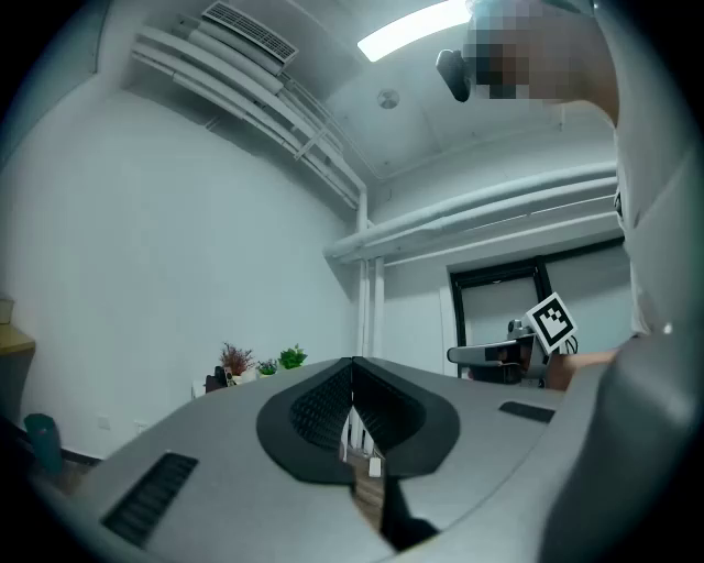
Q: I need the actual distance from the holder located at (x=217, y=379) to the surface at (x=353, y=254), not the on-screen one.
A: Approximately 1.56 m.
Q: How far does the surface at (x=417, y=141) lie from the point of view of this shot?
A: Approximately 1.65 m.
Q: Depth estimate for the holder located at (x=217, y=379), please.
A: Approximately 0.61 m.
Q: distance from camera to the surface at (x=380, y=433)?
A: Approximately 0.07 m.
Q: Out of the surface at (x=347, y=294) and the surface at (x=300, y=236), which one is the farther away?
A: The surface at (x=347, y=294).
